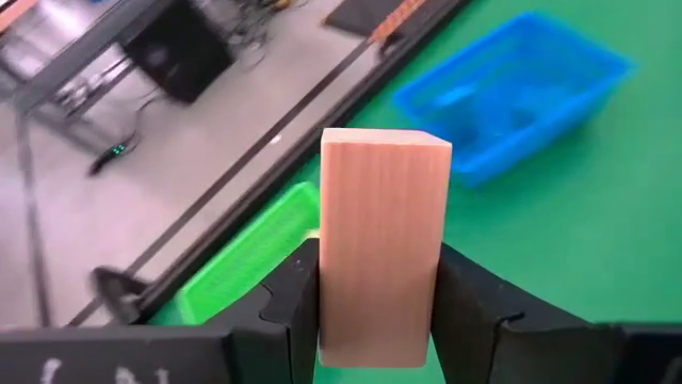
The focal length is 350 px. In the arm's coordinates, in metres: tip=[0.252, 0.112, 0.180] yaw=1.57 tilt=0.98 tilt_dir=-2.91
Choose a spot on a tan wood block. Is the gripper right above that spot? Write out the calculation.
Tan wood block: at (380, 245)
Going straight down, the gripper lands at: (375, 255)
Offset right in the picture ≈ 0.008 m
Offset up in the picture ≈ -0.010 m, after correcting for the viewing angle (in raw pixels, the point is above the landing spot)
Picture right, in the arm's axes = (cos(yaw), sin(yaw)) = (cos(1.57), sin(1.57)) = (0.001, 1.000)
Picture up, in the arm's axes = (-sin(yaw), cos(yaw)) = (-1.000, 0.001)
Move = offset right × picture right + offset up × picture up = 0.008 × (0.001, 1.000) + (-0.010) × (-1.000, 0.001) = (0.010, 0.008) m
Target = tip + move = (0.252, 0.112) + (0.010, 0.008) = (0.262, 0.120) m
Length of the move = √(0.010² + 0.008²) = 0.013 m
Lined up (within 0.02 m)? 0.013 < 0.02, so yes
